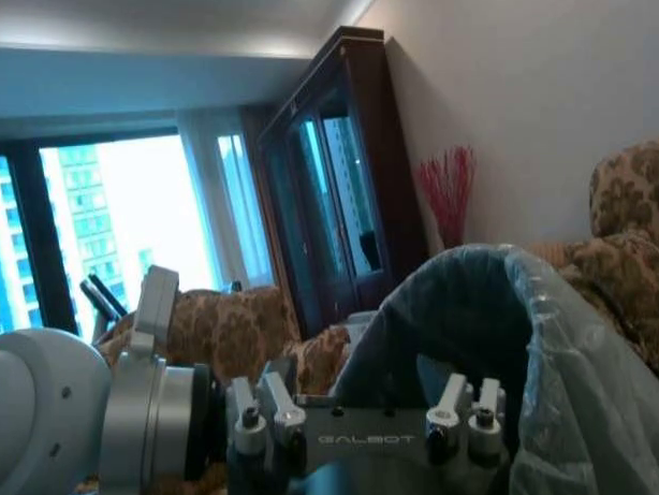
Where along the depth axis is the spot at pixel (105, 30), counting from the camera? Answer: Roughly 232 centimeters.
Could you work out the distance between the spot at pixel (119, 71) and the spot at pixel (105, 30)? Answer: Roughly 25 centimeters.
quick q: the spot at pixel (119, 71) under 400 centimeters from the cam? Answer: Yes.
